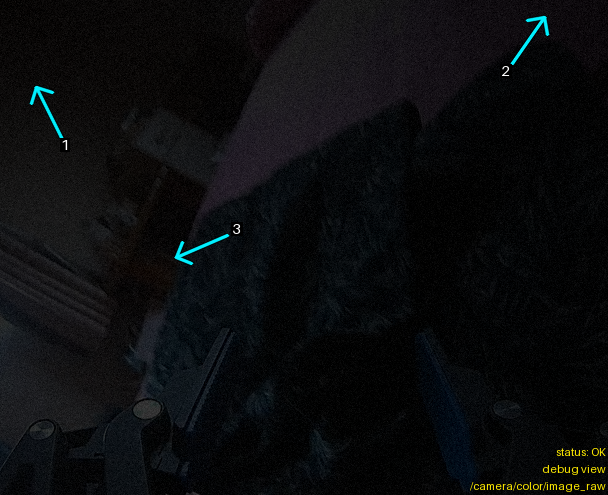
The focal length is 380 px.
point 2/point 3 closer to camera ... Point 2.
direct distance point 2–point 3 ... 1.81 meters.
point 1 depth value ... 1.75 meters.
